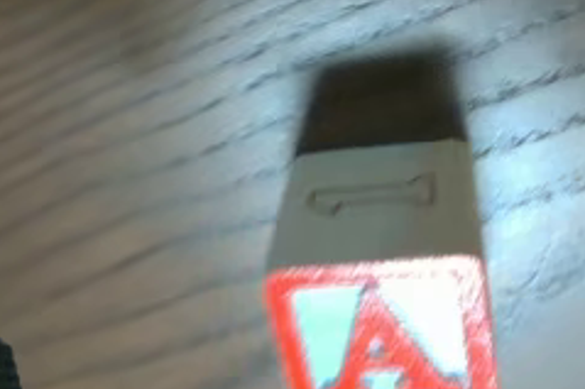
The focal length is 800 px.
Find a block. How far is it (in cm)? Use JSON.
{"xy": [380, 294], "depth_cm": 10.6}
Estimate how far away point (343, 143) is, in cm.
13.0
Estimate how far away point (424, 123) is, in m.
0.127
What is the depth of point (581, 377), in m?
0.150
